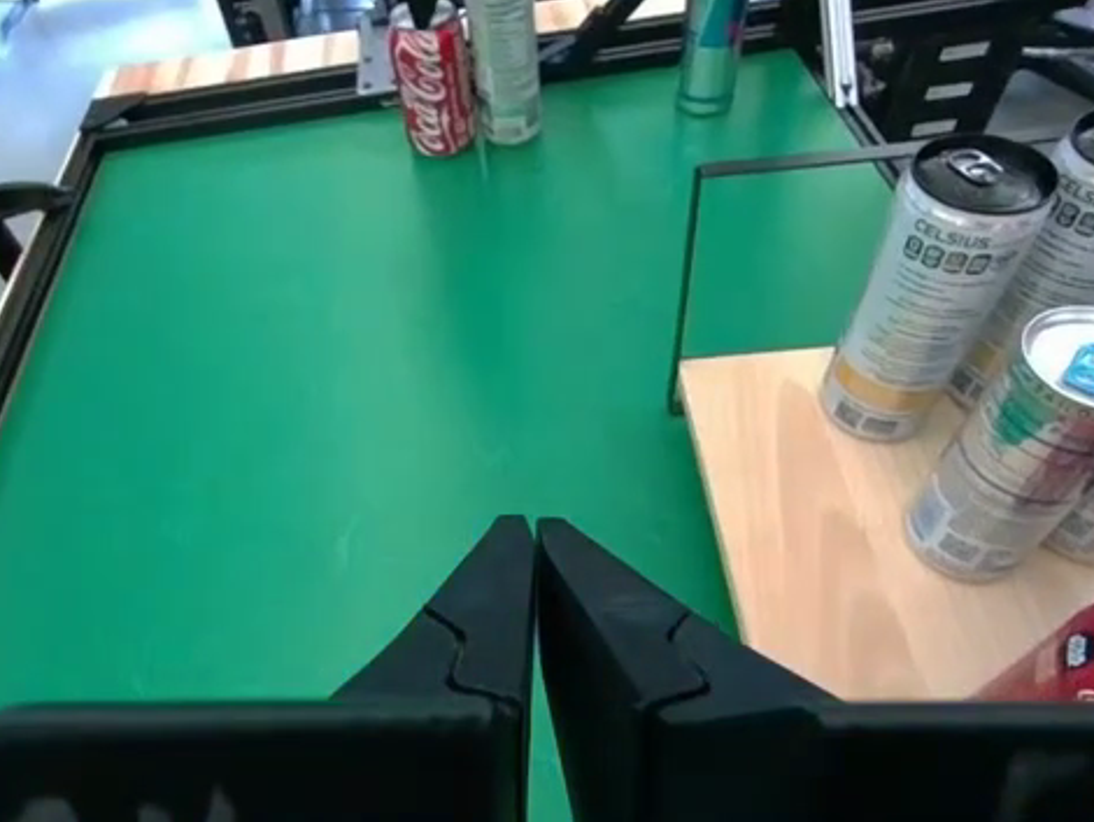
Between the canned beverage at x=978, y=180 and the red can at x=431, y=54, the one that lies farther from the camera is the red can.
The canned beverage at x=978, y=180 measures 5.3 centimeters across.
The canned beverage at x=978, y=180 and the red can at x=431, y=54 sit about 45.8 centimeters from each other.
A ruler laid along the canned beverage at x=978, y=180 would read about 15.8 centimeters.
